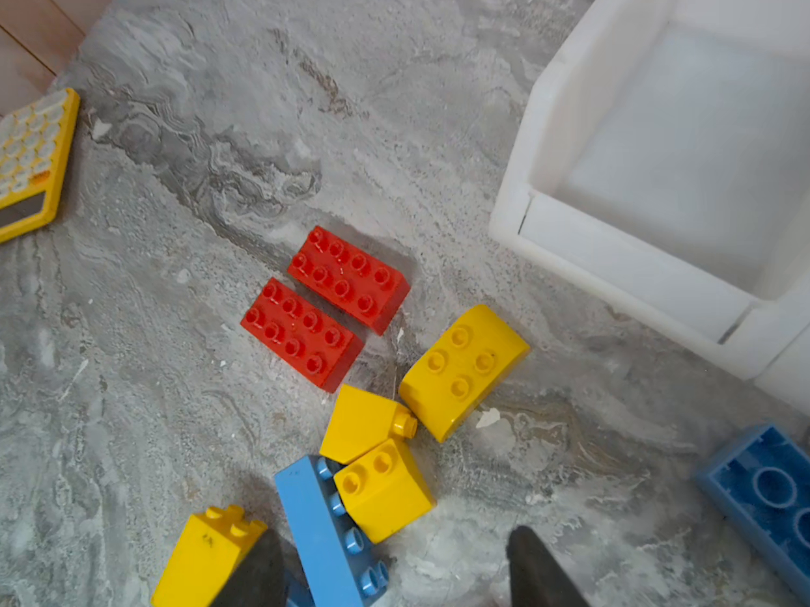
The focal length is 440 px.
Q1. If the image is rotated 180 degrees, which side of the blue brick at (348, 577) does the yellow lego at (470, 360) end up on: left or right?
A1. left

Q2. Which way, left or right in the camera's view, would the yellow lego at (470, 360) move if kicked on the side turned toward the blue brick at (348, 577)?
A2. right

